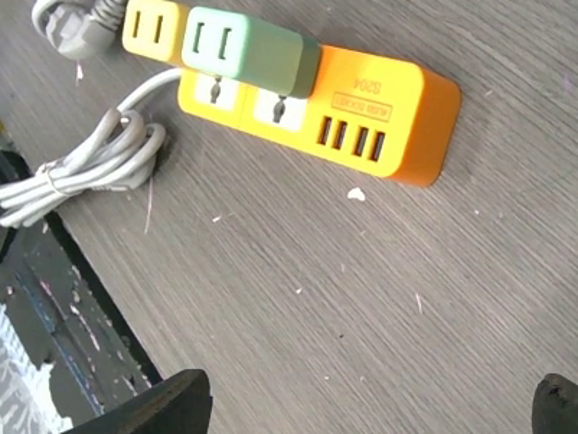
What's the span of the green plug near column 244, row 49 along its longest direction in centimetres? 5.7cm
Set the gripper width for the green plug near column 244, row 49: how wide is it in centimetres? 2.4cm
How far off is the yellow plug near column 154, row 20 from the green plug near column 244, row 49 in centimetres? 6.4cm
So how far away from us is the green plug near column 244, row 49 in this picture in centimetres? 24.9cm
